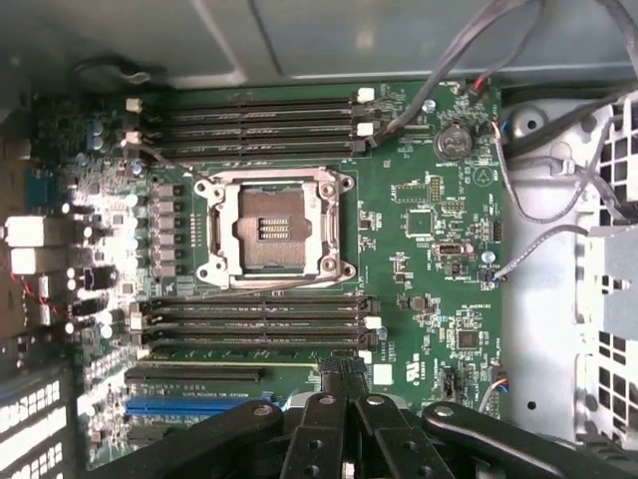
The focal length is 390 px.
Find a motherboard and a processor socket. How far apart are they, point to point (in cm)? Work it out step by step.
Motherboard: at (231, 243), depth ≈ 25.0 cm
Processor socket: at (273, 219), depth ≈ 25.2 cm
Difference across the image ≈ 3.1 cm
Depth difference = 25.2 - 25.0 = 0.2 cm
Total distance = √(difference across the image² + depth difference²) = √(3.1² + 0.2²) = 3.1 cm
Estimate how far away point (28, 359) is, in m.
0.249
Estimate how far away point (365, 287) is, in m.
0.251
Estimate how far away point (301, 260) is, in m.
0.250
